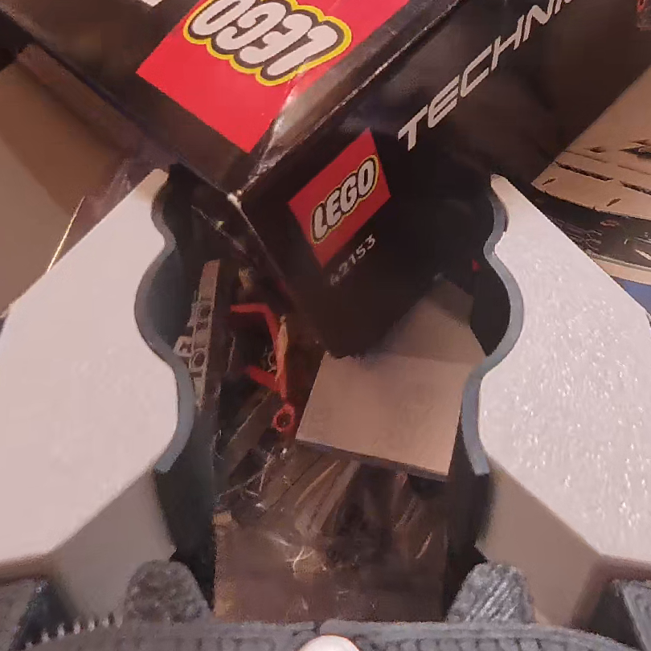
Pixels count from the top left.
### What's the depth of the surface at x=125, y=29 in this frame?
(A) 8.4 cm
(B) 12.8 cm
(B) 12.8 cm

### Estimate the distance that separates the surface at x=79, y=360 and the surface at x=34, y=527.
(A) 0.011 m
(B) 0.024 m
(B) 0.024 m

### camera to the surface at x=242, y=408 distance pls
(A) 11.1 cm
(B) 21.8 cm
(B) 21.8 cm

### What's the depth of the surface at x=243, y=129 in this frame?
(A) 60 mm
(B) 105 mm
(B) 105 mm

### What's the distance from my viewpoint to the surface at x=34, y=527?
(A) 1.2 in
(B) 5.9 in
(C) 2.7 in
(C) 2.7 in

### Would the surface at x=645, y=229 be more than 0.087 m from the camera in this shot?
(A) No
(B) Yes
(B) Yes

